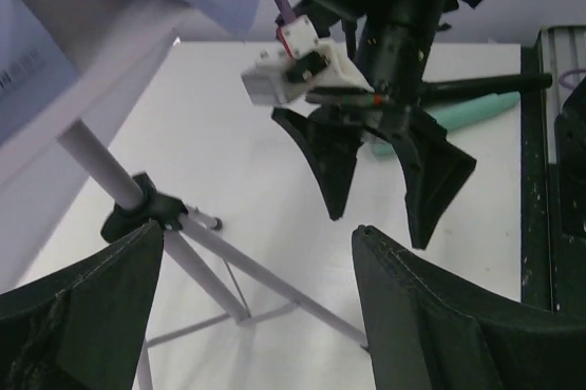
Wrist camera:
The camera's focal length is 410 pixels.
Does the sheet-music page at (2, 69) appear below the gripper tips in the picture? no
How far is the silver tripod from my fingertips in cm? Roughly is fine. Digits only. 16
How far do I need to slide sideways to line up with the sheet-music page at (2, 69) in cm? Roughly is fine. 9 left
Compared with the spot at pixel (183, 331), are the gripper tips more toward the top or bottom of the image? top
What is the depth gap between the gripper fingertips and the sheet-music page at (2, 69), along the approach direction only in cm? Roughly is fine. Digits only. 5
